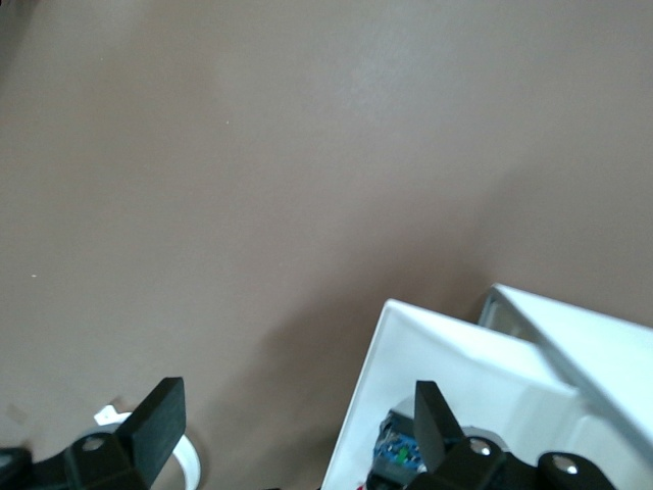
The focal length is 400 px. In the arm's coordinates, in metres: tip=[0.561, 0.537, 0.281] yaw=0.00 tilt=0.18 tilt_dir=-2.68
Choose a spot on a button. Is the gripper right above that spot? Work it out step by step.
Button: pixel (398, 449)
Where the gripper would land: (357, 251)
Offset right in the picture ≈ 0.045 m
Offset up in the picture ≈ -0.112 m
Picture right, in the arm's axes = (cos(yaw), sin(yaw)) = (cos(0.00), sin(0.00)) = (1.000, 0.000)
Picture up, in the arm's axes = (-sin(yaw), cos(yaw)) = (0.000, 1.000)
Move = offset right * picture right + offset up * picture up = 0.045 * (1.000, 0.000) + (-0.112) * (0.000, 1.000) = (0.045, -0.112) m
Goal = tip + move = (0.561, 0.537) + (0.045, -0.112) = (0.606, 0.425) m
Distance to move = sqrt(0.045^2 + (-0.112)^2) = 0.121 m
Lined up (within 0.02 m)? 0.121 >= 0.02, so no
